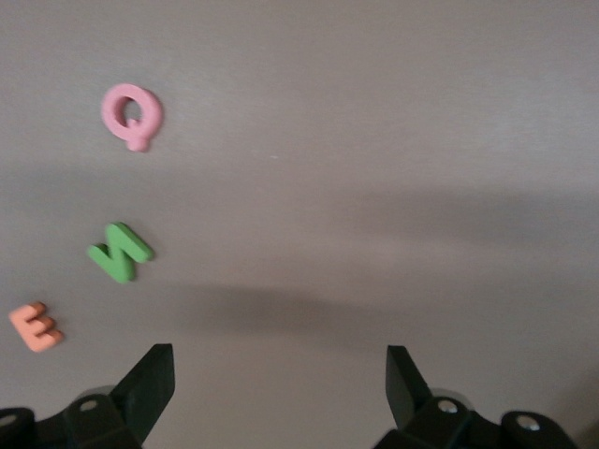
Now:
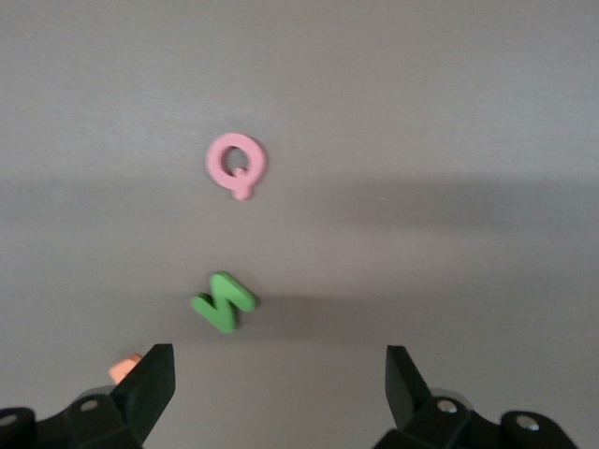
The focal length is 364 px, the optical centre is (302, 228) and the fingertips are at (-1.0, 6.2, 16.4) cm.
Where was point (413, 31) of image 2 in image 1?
out of view
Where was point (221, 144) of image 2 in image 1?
[114, 94]
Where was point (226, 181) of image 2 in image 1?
[118, 131]
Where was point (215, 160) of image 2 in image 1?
[108, 109]
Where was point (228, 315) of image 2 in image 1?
[123, 266]
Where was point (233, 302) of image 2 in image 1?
[127, 252]
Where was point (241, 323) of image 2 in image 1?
[138, 275]
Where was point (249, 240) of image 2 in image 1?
[144, 192]
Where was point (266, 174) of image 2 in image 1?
[162, 128]
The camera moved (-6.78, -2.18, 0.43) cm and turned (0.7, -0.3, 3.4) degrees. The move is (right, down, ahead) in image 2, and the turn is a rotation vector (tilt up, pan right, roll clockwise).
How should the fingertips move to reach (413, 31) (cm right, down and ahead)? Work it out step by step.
In image 1: out of view, so can't triangulate
Estimated depth ≈ 20.4 cm
Right of the camera ≈ 6.3 cm
Down from the camera ≈ -11.2 cm
From the fingertips = (right, down, depth) − fingertips = (6.3, -11.2, 20.4) − (-1.0, 6.2, 16.4) = (7.3, -17.4, 4.0) cm
Between the fingers? no
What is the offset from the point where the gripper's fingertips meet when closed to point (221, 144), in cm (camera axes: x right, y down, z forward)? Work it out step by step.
In image 1: (114, 94)
Lens distortion: small
With the camera's turn undone = (114, 94) rotated by (-0.7, 0.3, -3.4) degrees = (110, 111)
Parallax in x = 110 − 221 = -111 px
Pixels from centre = 110 − 302 = -192 px
Depth = (focal length × move right − pixels from centre × move ahead) / parallax = (364 × (-6.78) − (-192) × 0.43) / (-111) = (-2467.92 − (-82.56)) / (-111) = -2385.36 / (-111) = 21.5 cm
Right of the camera = (x − centre x) × depth / focal length = (221 − 302) × 21.5 / 364 = -4.8 cm
Down from the camera = (y − centre y) × depth / focal length = (144 − 228) × 21.5 / 364 = -5.0 cm
From the fingertips = (right, down, depth) − fingertips = (-4.8, -5.0, 21.5) − (-1.0, 6.2, 16.4) = (-3.8, -11.2, 5.1) cm
Between the fingers? no
